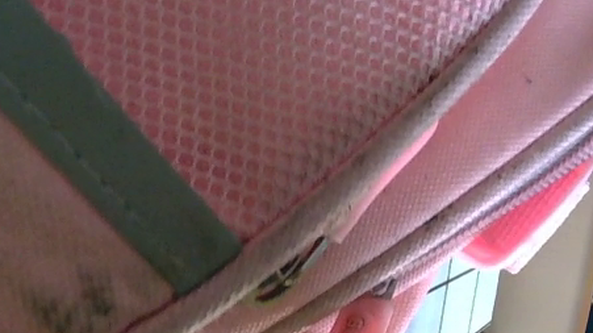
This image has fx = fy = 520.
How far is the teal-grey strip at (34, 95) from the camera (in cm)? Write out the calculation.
Physical size ≈ 1.2 cm
Opposite edges: (9, 118), (75, 59)
Size in pixels = √((75 − 9)² + (118 − 59)²) = 89 px
Distance from the camera = focal length × physical size ÷ size in pixels = 520 × 1.2 ÷ 89 = 7.0 cm
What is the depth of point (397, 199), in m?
0.090
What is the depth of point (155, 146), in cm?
7.4
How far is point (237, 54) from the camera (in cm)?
7.5
